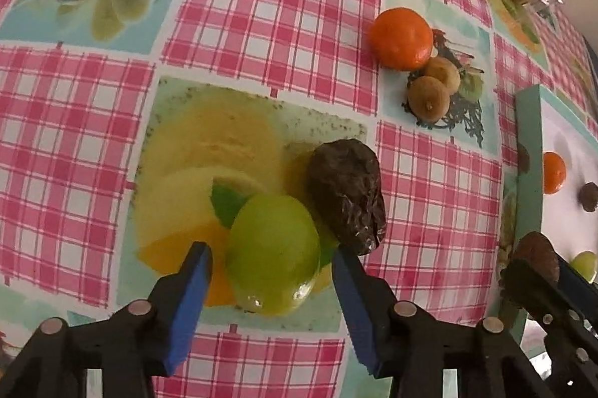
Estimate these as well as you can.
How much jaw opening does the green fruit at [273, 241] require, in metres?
Just about 0.036 m.
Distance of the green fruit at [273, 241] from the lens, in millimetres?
Depth: 111 mm.
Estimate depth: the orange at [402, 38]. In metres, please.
It's roughly 0.147 m from the lens.
